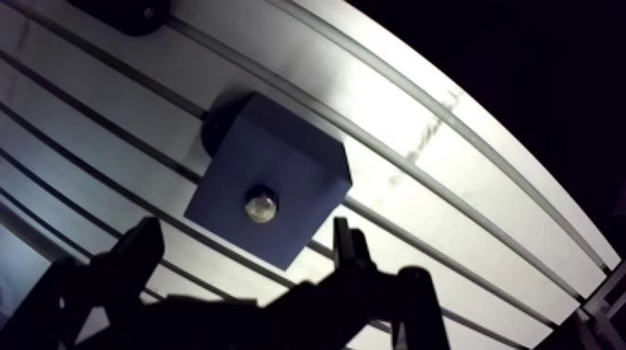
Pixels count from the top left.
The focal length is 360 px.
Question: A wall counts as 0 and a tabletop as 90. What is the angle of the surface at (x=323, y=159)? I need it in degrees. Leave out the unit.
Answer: 2

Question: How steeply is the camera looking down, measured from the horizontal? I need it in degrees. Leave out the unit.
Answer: 66

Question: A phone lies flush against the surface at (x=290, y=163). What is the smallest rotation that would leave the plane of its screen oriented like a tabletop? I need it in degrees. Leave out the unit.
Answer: 2

